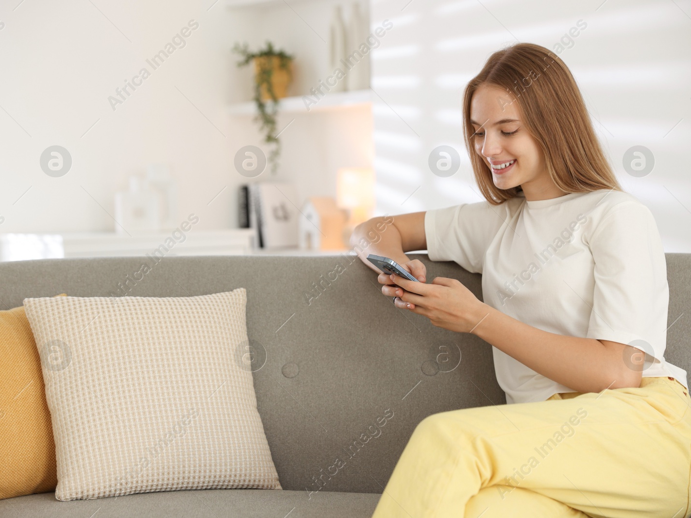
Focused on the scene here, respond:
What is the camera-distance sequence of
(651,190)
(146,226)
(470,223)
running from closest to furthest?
(470,223) → (651,190) → (146,226)

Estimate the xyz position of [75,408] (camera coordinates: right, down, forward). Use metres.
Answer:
(-0.49, 0.27, 1.23)

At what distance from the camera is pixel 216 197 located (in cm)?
401

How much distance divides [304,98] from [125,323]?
2.70m

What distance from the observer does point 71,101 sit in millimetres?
3321

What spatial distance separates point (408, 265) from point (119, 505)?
73 cm

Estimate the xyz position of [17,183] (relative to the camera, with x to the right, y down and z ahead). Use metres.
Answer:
(-1.52, -0.35, 3.13)

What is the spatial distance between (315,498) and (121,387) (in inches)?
16.6

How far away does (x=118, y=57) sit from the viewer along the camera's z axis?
351 cm

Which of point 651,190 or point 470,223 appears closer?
point 470,223

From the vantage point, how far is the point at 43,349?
1275 mm

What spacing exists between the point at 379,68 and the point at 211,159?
1.20m

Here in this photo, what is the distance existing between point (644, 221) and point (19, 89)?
2.91 m

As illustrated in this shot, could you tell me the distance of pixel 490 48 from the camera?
9.79ft

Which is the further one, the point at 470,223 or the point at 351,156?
the point at 351,156

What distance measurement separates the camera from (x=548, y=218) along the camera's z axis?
4.37 feet

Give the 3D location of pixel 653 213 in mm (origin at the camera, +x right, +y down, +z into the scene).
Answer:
(1215, -180, 2652)

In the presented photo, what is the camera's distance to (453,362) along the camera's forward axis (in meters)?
1.47

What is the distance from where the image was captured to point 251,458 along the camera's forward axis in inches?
52.4

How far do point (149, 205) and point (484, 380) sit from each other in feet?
7.72

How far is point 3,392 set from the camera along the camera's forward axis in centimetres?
125

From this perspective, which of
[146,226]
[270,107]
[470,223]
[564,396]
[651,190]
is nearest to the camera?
[564,396]
